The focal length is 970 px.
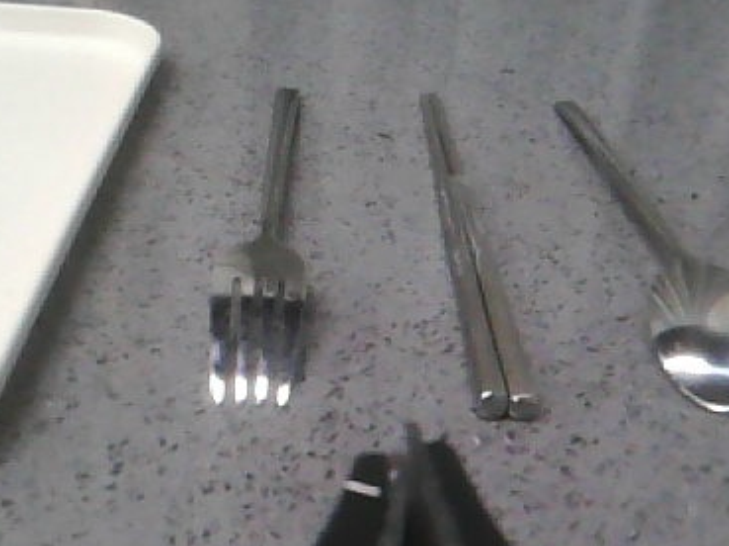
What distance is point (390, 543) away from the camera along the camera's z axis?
0.297 feet

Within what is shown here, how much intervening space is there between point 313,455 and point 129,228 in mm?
109

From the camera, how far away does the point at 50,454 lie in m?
0.21

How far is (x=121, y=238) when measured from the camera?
0.28 meters

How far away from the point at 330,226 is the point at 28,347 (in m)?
0.10

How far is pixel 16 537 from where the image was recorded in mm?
189

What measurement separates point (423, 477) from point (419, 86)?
1.015ft

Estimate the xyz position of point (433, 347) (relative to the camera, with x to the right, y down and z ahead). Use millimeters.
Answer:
(18, 19, 247)

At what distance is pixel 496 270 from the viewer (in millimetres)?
274

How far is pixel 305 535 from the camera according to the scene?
0.19 meters

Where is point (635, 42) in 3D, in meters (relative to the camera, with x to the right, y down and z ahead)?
(0.129, -0.109, 0.459)

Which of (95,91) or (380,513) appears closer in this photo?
(380,513)

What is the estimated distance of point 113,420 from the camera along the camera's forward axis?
0.22m

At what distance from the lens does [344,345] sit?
0.806 ft

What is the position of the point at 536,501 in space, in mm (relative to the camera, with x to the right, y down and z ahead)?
(36, 48, 204)

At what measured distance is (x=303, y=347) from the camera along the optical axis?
242mm

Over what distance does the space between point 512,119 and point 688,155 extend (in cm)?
6.6

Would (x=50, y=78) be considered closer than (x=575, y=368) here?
No

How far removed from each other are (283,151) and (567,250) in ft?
0.34

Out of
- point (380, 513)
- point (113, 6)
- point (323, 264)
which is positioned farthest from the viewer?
point (113, 6)

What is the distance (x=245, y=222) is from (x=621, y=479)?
0.14 m

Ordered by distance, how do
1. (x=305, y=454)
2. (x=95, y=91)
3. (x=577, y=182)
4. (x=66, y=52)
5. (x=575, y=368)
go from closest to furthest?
(x=305, y=454) → (x=575, y=368) → (x=577, y=182) → (x=95, y=91) → (x=66, y=52)

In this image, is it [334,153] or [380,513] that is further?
[334,153]
